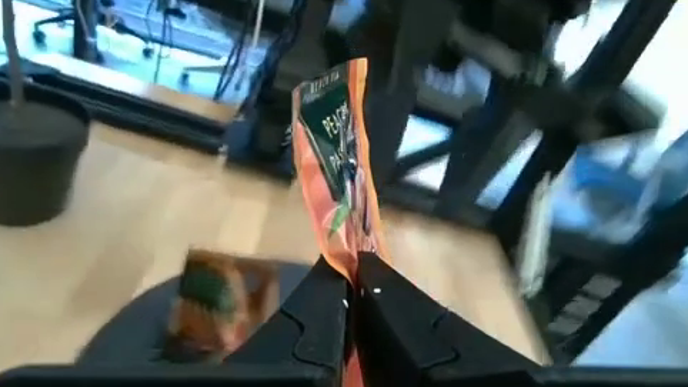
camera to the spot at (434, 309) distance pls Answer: 7.6 cm.
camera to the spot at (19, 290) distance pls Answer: 35.5 cm.
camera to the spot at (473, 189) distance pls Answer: 22.0 cm.
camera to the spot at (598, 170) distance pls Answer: 234.8 cm.
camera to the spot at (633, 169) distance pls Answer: 224.8 cm.
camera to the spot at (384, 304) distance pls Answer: 7.8 cm.
